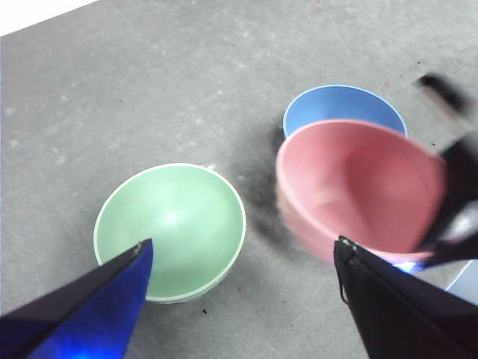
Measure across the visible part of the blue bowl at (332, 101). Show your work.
True size ~ 14.1 cm
Edges: (285, 111), (395, 110)
Size in pixels = sqrt((395 - 285)**2 + (111 - 110)**2) = 110 px
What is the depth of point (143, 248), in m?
0.120
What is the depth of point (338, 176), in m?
0.354
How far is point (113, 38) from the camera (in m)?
0.629
